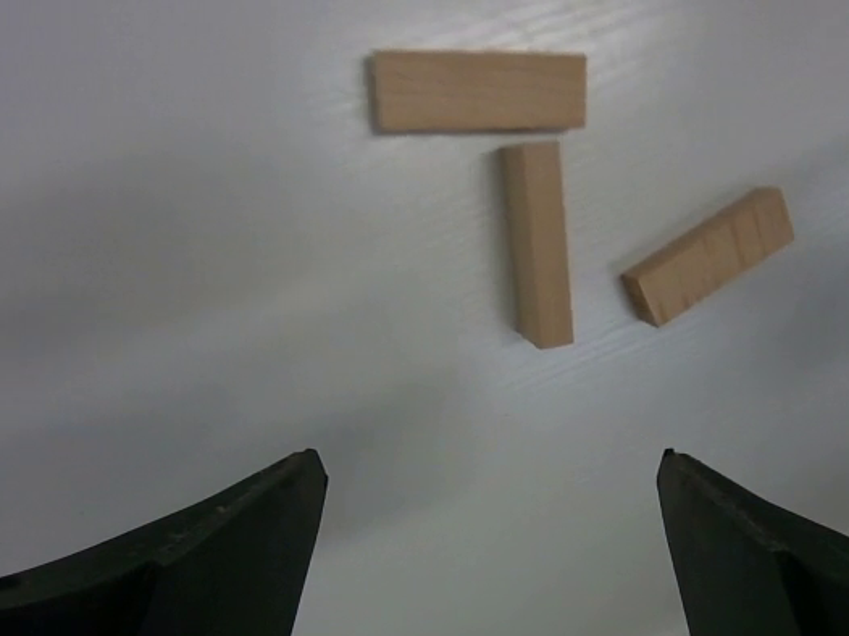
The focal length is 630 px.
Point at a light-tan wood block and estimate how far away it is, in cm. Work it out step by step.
Location: (533, 178)
Endpoints: (529, 145), (547, 347)
Size in pixels = √((547 - 529)² + (347 - 145)²) = 203 px
True size ≈ 7.4 cm
Depth = focal length × true size / size in pixels = 630 × 7.4 / 203 = 23.0 cm
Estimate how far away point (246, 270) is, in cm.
22.2
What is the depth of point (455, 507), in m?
0.28
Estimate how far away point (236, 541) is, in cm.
10.5
